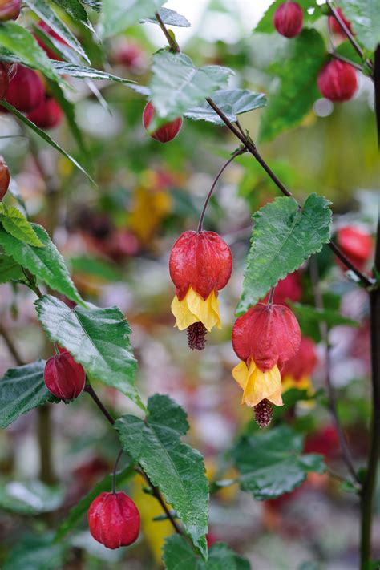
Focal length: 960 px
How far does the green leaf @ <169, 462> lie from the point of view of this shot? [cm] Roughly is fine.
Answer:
36 cm
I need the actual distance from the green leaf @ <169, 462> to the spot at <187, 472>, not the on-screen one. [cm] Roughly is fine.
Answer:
1 cm
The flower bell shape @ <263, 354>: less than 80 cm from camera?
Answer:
Yes
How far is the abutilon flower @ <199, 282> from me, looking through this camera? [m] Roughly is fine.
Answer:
0.37 m
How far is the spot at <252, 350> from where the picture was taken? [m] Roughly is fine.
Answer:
0.37 m
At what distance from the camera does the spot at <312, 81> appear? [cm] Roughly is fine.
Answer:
46 cm
